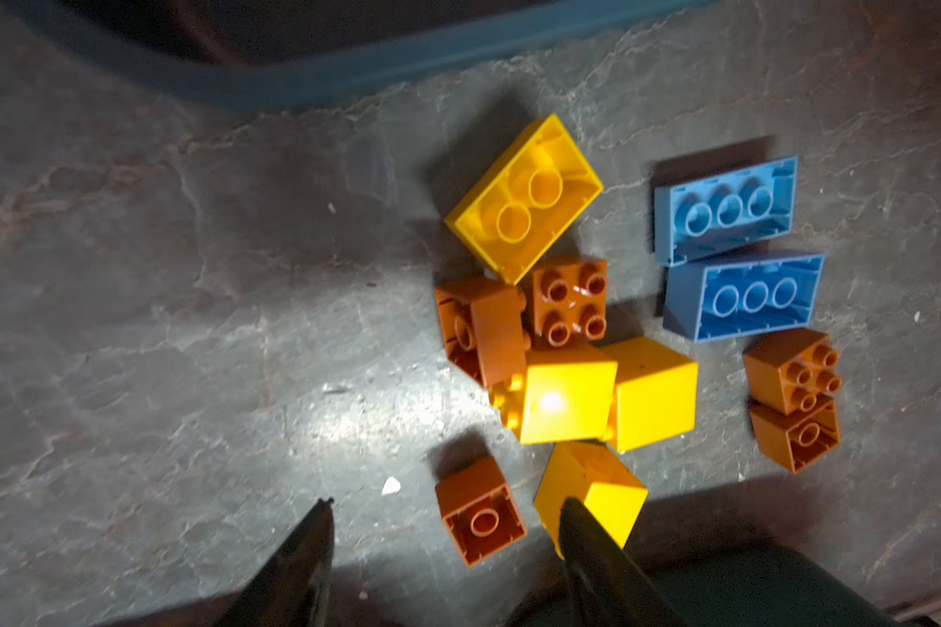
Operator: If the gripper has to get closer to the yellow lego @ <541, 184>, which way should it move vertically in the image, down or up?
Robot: up
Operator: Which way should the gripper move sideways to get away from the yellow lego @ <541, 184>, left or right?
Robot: left
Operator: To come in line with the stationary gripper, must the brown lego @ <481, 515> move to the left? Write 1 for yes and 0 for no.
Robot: 1
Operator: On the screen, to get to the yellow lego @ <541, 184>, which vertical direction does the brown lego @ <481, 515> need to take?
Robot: up
